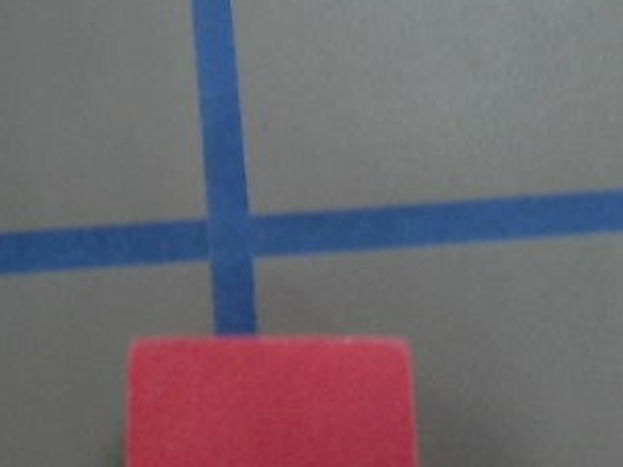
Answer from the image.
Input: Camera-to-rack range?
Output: not visible
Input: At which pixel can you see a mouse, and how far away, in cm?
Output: mouse not found
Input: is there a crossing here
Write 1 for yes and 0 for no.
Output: 1
